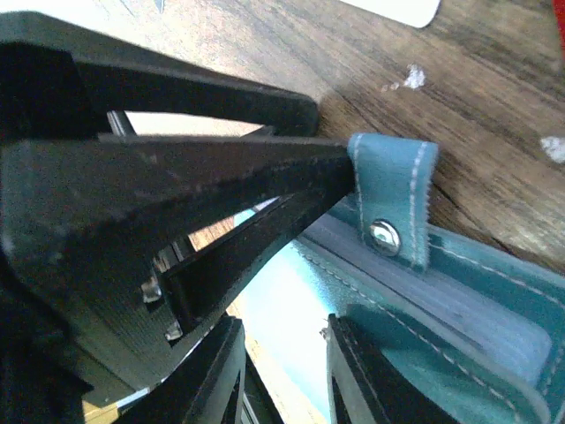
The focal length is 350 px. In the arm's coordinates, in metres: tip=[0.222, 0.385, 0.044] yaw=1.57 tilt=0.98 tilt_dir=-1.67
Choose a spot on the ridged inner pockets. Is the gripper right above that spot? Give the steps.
Ridged inner pockets: at (441, 309)
Spot straight below the gripper: (286, 336)
Gap right in the image ≈ 0.031 m
Gap up in the image ≈ 0.021 m
Image right, in the arm's axes = (cos(yaw), sin(yaw)) = (cos(1.57), sin(1.57)) = (0.001, 1.000)
Image up, in the arm's axes = (-sin(yaw), cos(yaw)) = (-1.000, 0.001)
Move = gap right · image right + gap up · image up = 0.031 · (0.001, 1.000) + 0.021 · (-1.000, 0.001) = (-0.021, 0.031) m
New position = tip + move = (0.222, 0.385) + (-0.021, 0.031) = (0.201, 0.416) m
Length of the move = √((-0.021)² + 0.031²) = 0.037 m
Lined up (within 0.02 m)? 0.037 ≥ 0.02, so no
